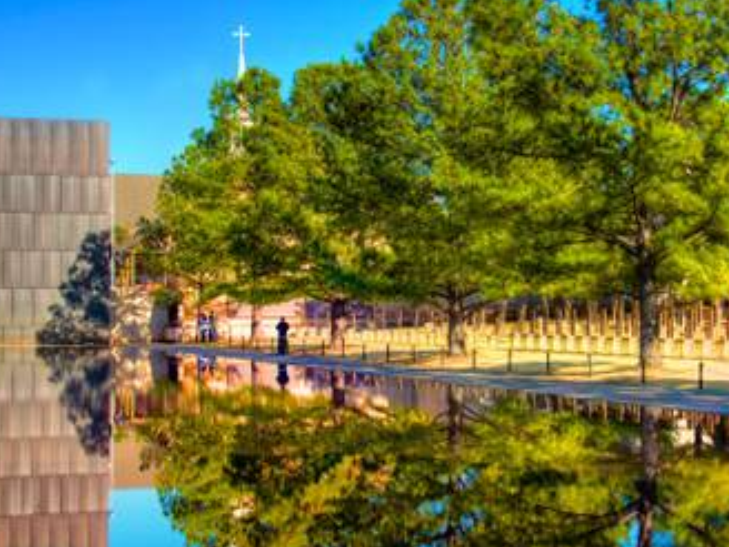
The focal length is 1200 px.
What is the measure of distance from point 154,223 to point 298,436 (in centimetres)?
6154

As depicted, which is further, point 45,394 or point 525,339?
point 525,339

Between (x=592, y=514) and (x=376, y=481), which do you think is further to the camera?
(x=376, y=481)

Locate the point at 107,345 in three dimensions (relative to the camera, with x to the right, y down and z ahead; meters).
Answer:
(-15.76, 4.46, 74.83)

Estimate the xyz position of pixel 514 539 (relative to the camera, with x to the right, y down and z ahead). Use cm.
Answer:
(139, 246, 1107)

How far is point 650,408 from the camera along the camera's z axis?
2660 centimetres

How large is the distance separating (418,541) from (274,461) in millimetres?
6396

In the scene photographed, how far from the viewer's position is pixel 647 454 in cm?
1767

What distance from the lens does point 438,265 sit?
4412 centimetres

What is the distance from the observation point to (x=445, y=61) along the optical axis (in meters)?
45.2

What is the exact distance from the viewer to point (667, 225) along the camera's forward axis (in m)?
34.1

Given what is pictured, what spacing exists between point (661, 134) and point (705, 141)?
273 centimetres

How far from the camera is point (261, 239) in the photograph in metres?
56.0

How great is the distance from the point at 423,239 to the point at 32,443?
25269 mm

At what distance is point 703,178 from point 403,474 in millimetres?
19696

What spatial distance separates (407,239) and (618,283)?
9315 millimetres

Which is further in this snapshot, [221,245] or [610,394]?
[221,245]

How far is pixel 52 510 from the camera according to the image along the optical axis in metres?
13.8

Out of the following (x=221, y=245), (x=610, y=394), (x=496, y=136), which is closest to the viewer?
(x=610, y=394)

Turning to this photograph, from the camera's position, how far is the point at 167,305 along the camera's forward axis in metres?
80.5

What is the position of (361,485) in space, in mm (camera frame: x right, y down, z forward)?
(-39, 2597, 14692)

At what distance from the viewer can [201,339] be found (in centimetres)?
7557

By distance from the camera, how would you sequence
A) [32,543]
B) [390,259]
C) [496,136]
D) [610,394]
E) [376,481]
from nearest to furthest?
[32,543] < [376,481] < [610,394] < [496,136] < [390,259]
